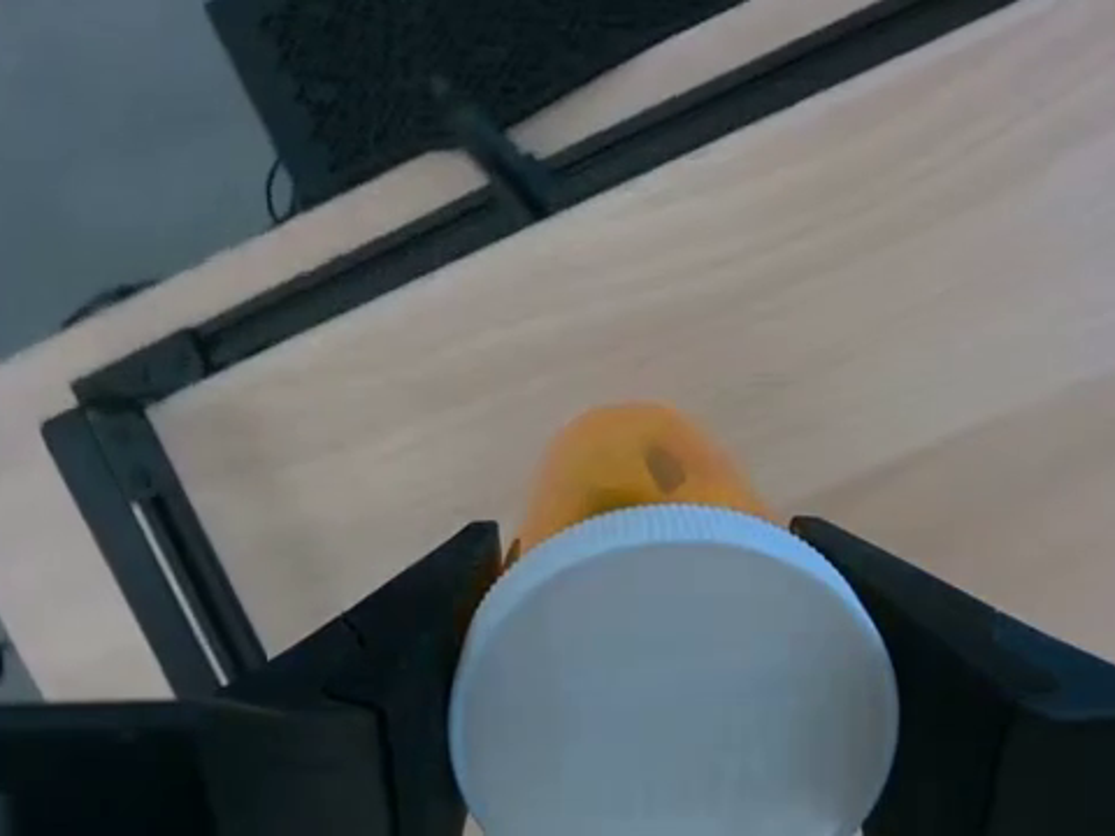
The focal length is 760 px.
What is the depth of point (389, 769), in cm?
6.1
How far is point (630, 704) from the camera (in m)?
0.075
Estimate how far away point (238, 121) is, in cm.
115.5
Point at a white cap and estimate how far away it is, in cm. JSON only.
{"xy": [674, 709], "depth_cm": 7.5}
